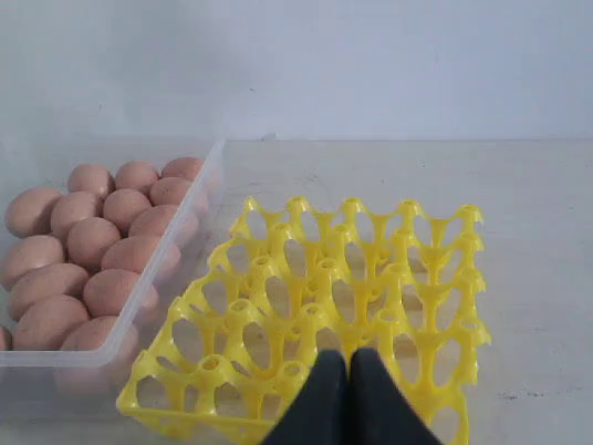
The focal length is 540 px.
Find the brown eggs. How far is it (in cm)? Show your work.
Location: (94, 241)
Opposite edges: (75, 262), (105, 219)
Size in pixels = sqrt((105 - 75)^2 + (262 - 219)^2) = 52 px
Real size ≈ 4.1 cm
Distance from the camera = focal length * real size / size in pixels = 540 * 4.1 / 52 = 42.6 cm
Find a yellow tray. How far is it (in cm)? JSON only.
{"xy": [332, 288], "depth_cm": 43.8}
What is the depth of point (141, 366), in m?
0.308
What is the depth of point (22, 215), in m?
0.486
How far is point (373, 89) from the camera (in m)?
0.645
